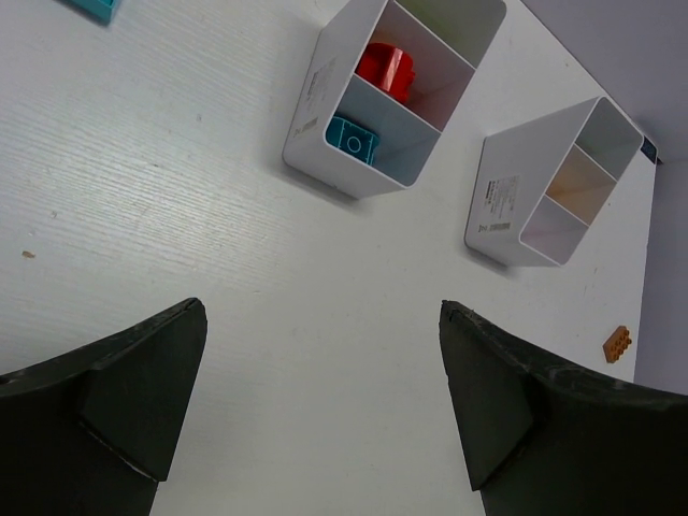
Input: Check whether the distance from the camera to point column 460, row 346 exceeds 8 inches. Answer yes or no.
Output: No.
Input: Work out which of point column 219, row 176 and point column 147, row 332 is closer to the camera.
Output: Point column 147, row 332.
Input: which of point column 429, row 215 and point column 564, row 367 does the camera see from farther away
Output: Point column 429, row 215.
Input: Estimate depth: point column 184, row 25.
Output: 12.7 inches.
